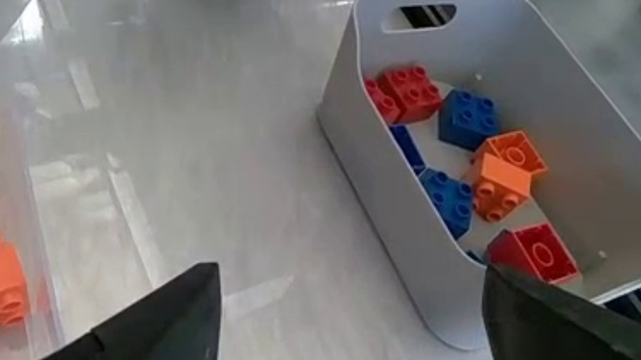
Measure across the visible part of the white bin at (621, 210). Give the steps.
Real span: about 15.4 cm
Edges: (368, 211), (601, 89)
Span in pixels = sqrt((601 - 368)^2 + (211 - 89)^2) = 263 px
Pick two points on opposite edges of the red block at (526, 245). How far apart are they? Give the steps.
Real span: about 4.2 cm
Edges: (499, 235), (573, 262)
Span in pixels = sqrt((573 - 499)^2 + (262 - 235)^2) = 79 px
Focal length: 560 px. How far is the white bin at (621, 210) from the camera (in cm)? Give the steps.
Distance from the camera = focal length * real span / span in pixels = 560 * 15.4 / 263 = 32.8 cm
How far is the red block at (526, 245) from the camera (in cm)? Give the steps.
Distance from the camera = focal length * real span / span in pixels = 560 * 4.2 / 79 = 29.8 cm
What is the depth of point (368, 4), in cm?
30.6
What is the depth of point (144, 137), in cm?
30.9
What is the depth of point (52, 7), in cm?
34.0
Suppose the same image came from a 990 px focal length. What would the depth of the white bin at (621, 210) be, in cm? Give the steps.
Distance from the camera = focal length * real span / span in pixels = 990 * 15.4 / 263 = 58.0 cm
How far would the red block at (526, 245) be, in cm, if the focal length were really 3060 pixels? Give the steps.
Distance from the camera = focal length * real span / span in pixels = 3060 * 4.2 / 79 = 162.7 cm
